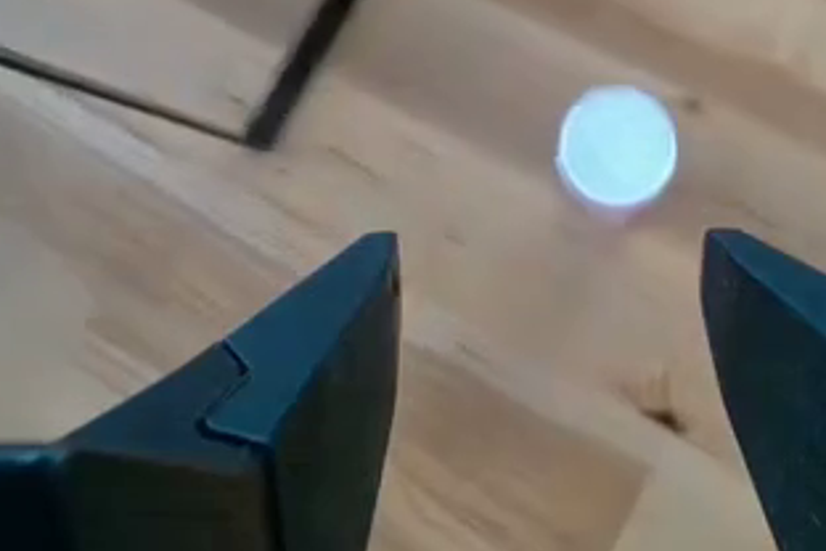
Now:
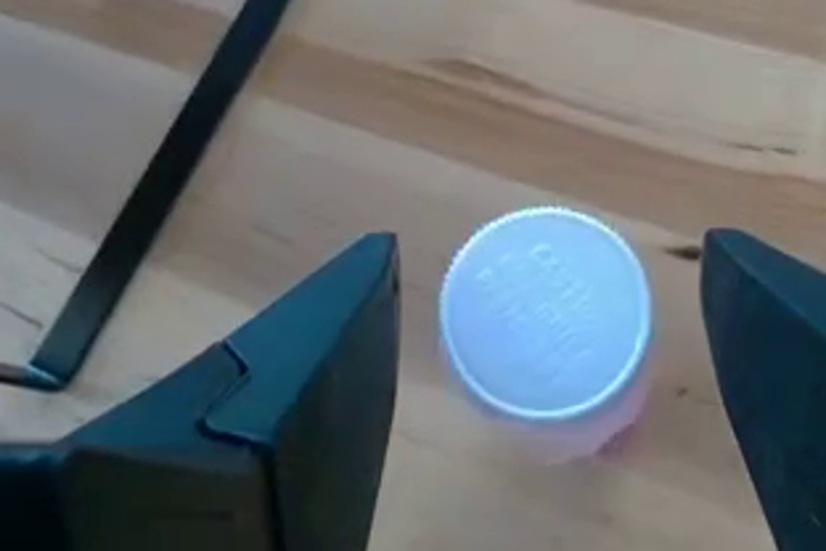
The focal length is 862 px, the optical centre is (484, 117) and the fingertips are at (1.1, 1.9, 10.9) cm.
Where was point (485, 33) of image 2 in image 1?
out of view
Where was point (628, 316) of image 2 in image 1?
[664, 150]
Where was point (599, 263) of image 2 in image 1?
[648, 117]
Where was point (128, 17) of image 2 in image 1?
out of view
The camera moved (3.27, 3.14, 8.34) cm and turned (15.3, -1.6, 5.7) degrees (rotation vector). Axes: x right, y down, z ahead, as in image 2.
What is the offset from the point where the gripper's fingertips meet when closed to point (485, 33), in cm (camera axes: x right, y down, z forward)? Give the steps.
Match in image 1: out of view, so can't triangulate
Depth by eye: about 20.0 cm
Right of the camera = (x - centre x) * depth / focal length = (485 - 484) * 20.0 / 862 = 0.0 cm
Down from the camera = (y - centre y) * depth / focal length = (33 - 117) * 20.0 / 862 = -1.9 cm
From the fingertips = (right, down, depth) - fingertips = (0.0, -1.9, 20.0) - (1.1, 1.9, 10.9) = (-1.1, -3.8, 9.1) cm
Between the fingers? no
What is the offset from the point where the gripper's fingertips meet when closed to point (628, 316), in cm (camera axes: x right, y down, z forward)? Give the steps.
Match in image 1: (664, 150)
Lens distortion: small
Corrected for the turn = (664, 150) rotated by (-15.3, 1.6, -5.7) degrees = (712, 369)
Disparity in x = 712 - 628 = 84 px
Pixels from centre = 712 - 484 = 228 px
Depth = (focal length * move right - pixels from centre * move ahead) / disparity = (862 * 3.27 - 228 * 8.34) / 84 = (2818.74 - 1901.52) / 84 = 917.22 / 84 = 10.9 cm
Right of the camera = (x - centre x) * depth / focal length = (628 - 484) * 10.9 / 862 = 1.8 cm
Down from the camera = (y - centre y) * depth / focal length = (316 - 117) * 10.9 / 862 = 2.5 cm
From the fingertips = (right, down, depth) - fingertips = (1.8, 2.5, 10.9) - (1.1, 1.9, 10.9) = (0.7, 0.6, 0.0) cm
Between the fingers? yes
